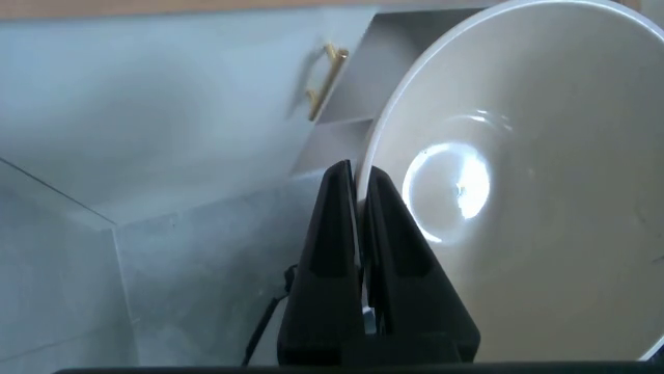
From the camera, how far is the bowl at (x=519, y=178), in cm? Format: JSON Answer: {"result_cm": 17.1}
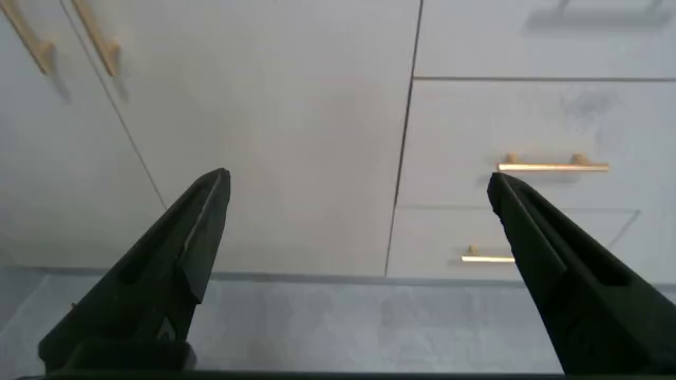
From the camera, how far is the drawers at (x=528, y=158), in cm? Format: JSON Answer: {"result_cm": 54.1}
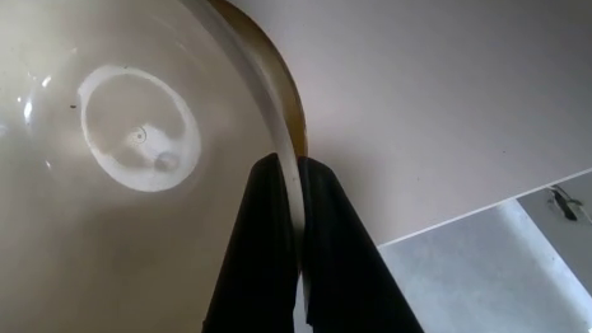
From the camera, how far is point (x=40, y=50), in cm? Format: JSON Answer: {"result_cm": 14.9}
